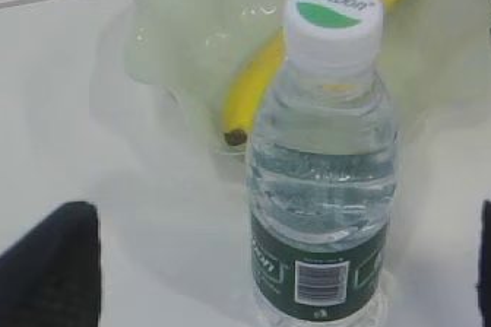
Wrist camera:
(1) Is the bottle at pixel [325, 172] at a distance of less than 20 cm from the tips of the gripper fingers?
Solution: Yep.
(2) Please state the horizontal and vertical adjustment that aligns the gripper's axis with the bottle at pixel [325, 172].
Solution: 1.4 cm right, 5.5 cm down.
